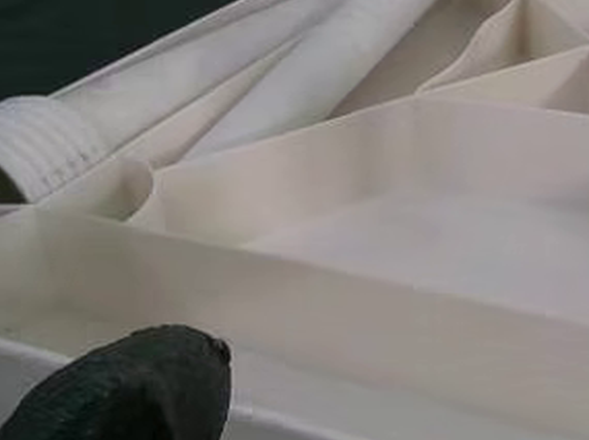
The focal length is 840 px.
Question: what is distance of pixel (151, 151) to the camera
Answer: About 27.6 cm.

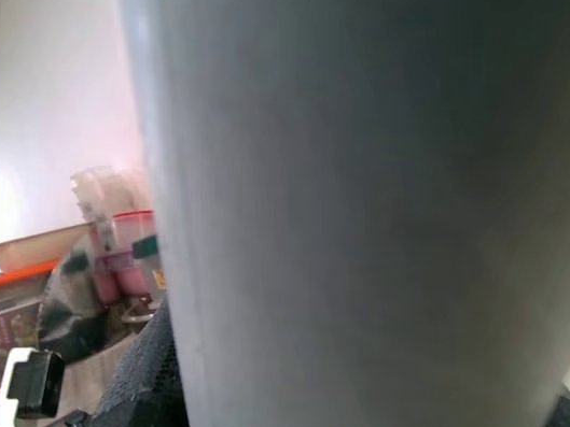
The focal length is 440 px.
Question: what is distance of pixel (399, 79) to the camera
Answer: About 4.5 cm.

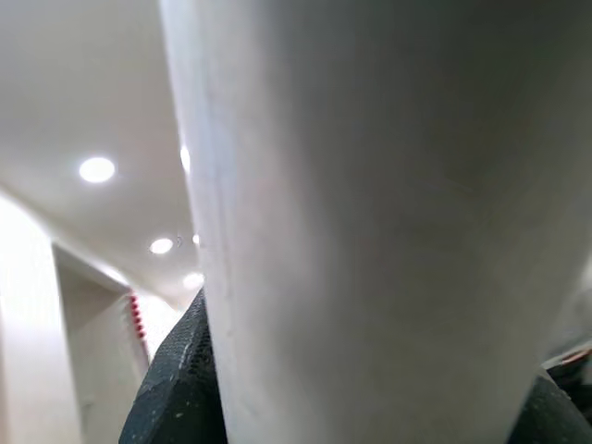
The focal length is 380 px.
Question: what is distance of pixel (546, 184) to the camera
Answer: About 5.1 cm.

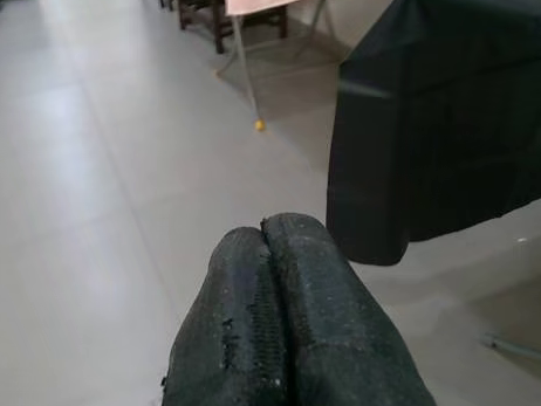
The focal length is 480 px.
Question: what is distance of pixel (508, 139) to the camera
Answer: About 78.8 cm.

